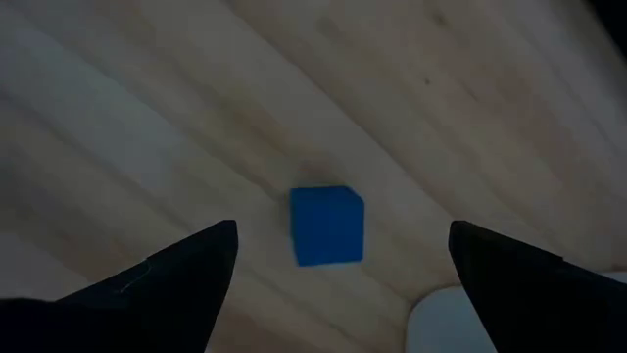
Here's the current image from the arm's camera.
[INFO] the surface at (x=259, y=262)/the surface at (x=171, y=94) closer to camera: The surface at (x=171, y=94)
[INFO] relative depth the surface at (x=431, y=308) wrt the small blue cube located at (x=326, y=226): 4.9 centimeters
[INFO] direct distance the surface at (x=310, y=330)–the small blue cube located at (x=326, y=226): 8.1 centimeters
[INFO] lens-to-surface at (x=582, y=153) distance: 18.7 centimeters
[INFO] the surface at (x=310, y=330) camera distance: 18.3 centimeters
[INFO] distance from camera to the surface at (x=274, y=91): 15.3 centimeters
[INFO] range the surface at (x=431, y=308) to the surface at (x=274, y=91): 15.2 centimeters
